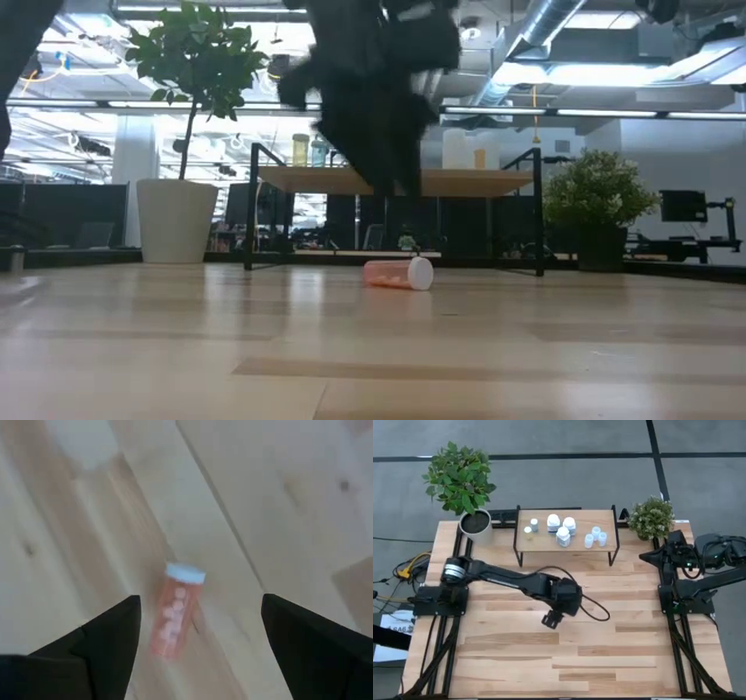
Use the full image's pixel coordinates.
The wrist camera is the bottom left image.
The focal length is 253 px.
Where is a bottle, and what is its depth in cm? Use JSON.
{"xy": [175, 610], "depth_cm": 18.5}
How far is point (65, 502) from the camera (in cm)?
19.6
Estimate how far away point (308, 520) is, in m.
0.17
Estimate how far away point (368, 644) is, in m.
0.06
